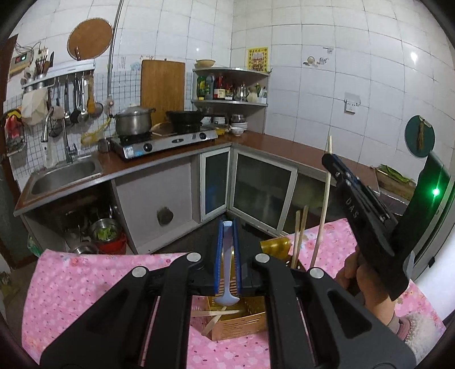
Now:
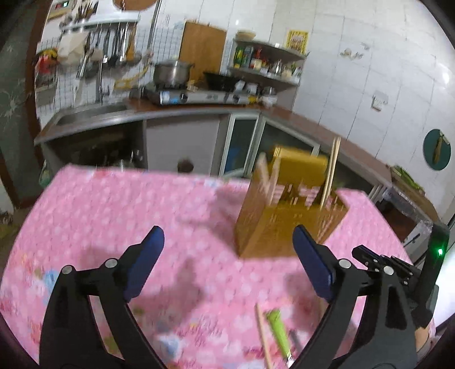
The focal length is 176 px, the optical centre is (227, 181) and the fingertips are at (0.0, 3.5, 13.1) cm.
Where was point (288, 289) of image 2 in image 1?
[264, 361]
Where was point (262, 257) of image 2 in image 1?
[235, 336]
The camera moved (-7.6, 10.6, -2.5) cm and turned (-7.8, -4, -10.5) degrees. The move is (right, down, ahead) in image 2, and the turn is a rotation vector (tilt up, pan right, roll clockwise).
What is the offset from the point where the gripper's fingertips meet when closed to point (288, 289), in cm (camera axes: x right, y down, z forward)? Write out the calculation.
Same point in image 1: (264, 361)
Lens distortion: too large to triangulate
Depth ≈ 23.1 cm
Right of the camera ≈ 9.8 cm
Down from the camera ≈ 17.5 cm
From the fingertips = (right, down, depth) - fingertips = (9.8, 17.5, 23.1) - (0.0, 3.5, 13.1) = (9.8, 14.0, 10.0) cm
Between the fingers? no
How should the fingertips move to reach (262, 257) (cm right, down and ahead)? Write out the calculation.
Same point in image 1: (235, 336)
Lens distortion: too large to triangulate
Depth ≈ 26.9 cm
Right of the camera ≈ 5.9 cm
Down from the camera ≈ 12.6 cm
From the fingertips = (right, down, depth) - fingertips = (5.9, 12.6, 26.9) - (0.0, 3.5, 13.1) = (5.9, 9.1, 13.8) cm
Between the fingers? no
